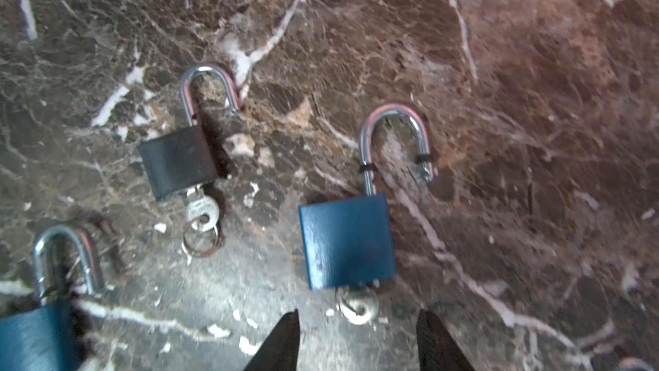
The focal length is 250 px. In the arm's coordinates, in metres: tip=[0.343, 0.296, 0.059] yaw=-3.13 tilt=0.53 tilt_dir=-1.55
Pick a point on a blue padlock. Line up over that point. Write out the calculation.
Blue padlock: pixel (346, 240)
Spot straight below the gripper: (353, 287)
Error right in the image ≈ -0.004 m
Error up in the image ≈ 0.026 m
Image right, in the arm's axes = (cos(yaw), sin(yaw)) = (cos(-3.13), sin(-3.13)) = (-1.000, -0.012)
Image up, in the arm's axes = (-sin(yaw), cos(yaw)) = (0.012, -1.000)
Move = error right · image right + error up · image up = -0.004 · (-1.000, -0.012) + 0.026 · (0.012, -1.000) = (0.004, -0.026) m
Goal = tip + move = (0.343, 0.296) + (0.004, -0.026) = (0.347, 0.270) m
Distance to move = √(0.004² + (-0.026)²) = 0.026 m
Lined up to begin with (within 0.02 m)? 0.026 ≥ 0.02, so no
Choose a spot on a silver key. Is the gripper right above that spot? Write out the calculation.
Silver key: pixel (358, 305)
Spot straight below the gripper: (353, 287)
Error right in the image ≈ 0.002 m
Error up in the image ≈ -0.009 m
Image right, in the arm's axes = (cos(yaw), sin(yaw)) = (cos(-3.13), sin(-3.13)) = (-1.000, -0.012)
Image up, in the arm's axes = (-sin(yaw), cos(yaw)) = (0.012, -1.000)
Move = error right · image right + error up · image up = 0.002 · (-1.000, -0.012) + (-0.009) · (0.012, -1.000) = (-0.002, 0.009) m
Goal = tip + move = (0.343, 0.296) + (-0.002, 0.009) = (0.341, 0.305) m
Distance to move = √((-0.002)² + 0.009²) = 0.009 m
Lined up (within 0.02 m)? 0.009 < 0.02, so yes
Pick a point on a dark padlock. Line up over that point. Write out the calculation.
Dark padlock: pixel (179, 160)
Spot straight below the gripper: (353, 287)
Error right in the image ≈ -0.086 m
Error up in the image ≈ 0.062 m
Image right, in the arm's axes = (cos(yaw), sin(yaw)) = (cos(-3.13), sin(-3.13)) = (-1.000, -0.012)
Image up, in the arm's axes = (-sin(yaw), cos(yaw)) = (0.012, -1.000)
Move = error right · image right + error up · image up = -0.086 · (-1.000, -0.012) + 0.062 · (0.012, -1.000) = (0.087, -0.061) m
Goal = tip + move = (0.343, 0.296) + (0.087, -0.061) = (0.430, 0.235) m
Distance to move = √(0.087² + (-0.061)²) = 0.106 m
Lined up to begin with (within 0.02 m)? 0.106 ≥ 0.02, so no
